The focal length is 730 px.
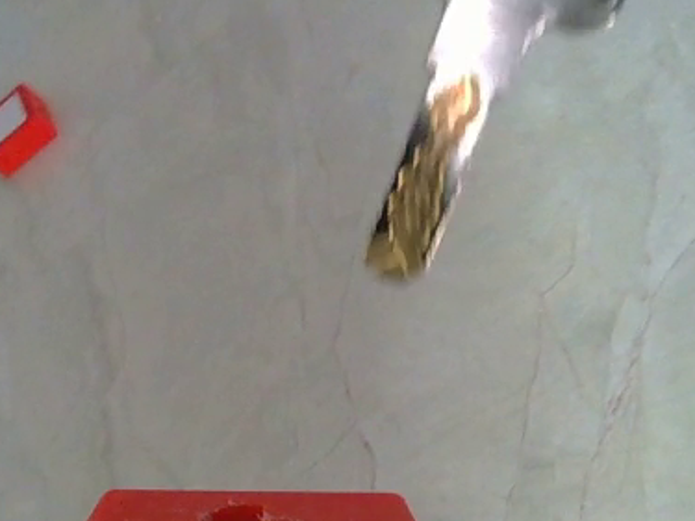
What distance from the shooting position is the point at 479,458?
0.27 meters

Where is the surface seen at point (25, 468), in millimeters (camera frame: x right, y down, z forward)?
(-163, 105, 345)

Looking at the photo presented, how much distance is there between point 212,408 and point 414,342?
0.10 metres

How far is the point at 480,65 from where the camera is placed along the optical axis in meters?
0.08

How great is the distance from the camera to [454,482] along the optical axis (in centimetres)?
27.3

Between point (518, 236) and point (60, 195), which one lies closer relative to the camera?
point (518, 236)

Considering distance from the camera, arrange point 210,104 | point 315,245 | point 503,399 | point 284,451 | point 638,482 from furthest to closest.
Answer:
point 210,104 → point 315,245 → point 284,451 → point 503,399 → point 638,482

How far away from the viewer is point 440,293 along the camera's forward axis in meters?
0.31

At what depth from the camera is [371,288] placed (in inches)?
12.51

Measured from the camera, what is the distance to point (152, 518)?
0.08m

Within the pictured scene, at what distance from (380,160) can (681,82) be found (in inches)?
4.80

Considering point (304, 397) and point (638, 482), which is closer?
point (638, 482)

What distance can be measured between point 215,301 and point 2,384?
0.14 m

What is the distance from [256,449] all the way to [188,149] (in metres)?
0.17

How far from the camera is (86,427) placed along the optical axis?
0.34 metres

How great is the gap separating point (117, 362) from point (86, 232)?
86 mm

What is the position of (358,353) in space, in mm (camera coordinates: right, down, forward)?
(4, 39, 308)

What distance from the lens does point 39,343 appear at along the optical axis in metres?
0.38

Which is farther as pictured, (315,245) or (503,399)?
(315,245)

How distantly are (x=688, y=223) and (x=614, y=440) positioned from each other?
0.09 metres

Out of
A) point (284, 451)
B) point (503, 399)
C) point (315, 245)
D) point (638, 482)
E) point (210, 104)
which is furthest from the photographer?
point (210, 104)

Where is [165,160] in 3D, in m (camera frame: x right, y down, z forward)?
(-0.100, -0.055, 0.395)

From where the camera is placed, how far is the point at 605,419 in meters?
0.27
